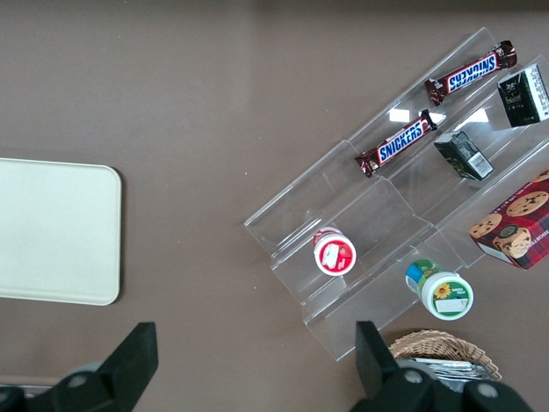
The distance from the camera to the surface at column 457, row 146 is 47.9 cm.
The distance from the camera to the surface at column 278, row 298 is 63.2 cm.
Going straight from the surface at column 429, row 162 to the surface at column 364, row 198 covers 12.1 cm.
